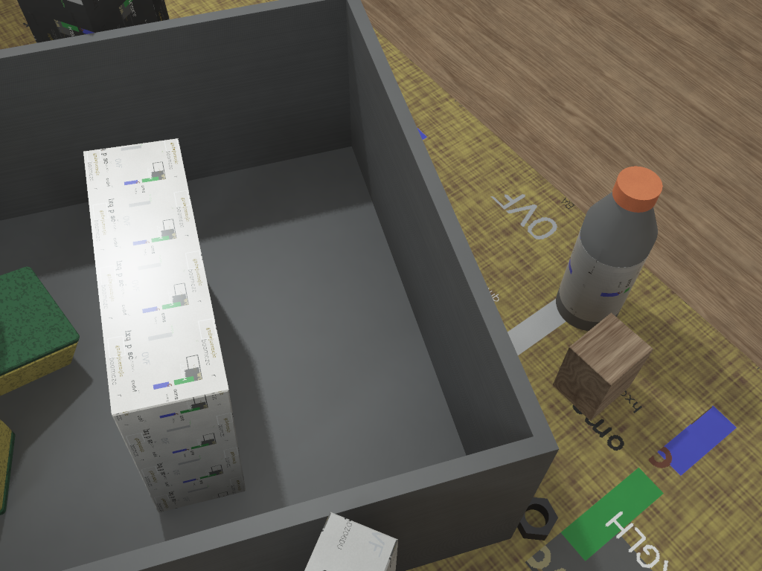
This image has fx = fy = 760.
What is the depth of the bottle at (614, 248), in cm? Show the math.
Physical size ≈ 5.1 cm
Endpoints: (579, 232), (644, 263)
Apparent size = √((644 − 579)² + (263 − 232)²) = 72 px
Distance = focal length × physical size ÷ apparent size = 760 × 5.1 ÷ 72 = 53.8 cm
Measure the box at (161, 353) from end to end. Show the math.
Physical size ≈ 25.0 cm
Endpoints: (126, 145), (187, 504)
Apparent size = √((187 − 126)² + (504 − 145)²) = 364 px
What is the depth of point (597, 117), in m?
1.92
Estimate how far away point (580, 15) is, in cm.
213.6
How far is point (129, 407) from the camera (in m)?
0.41
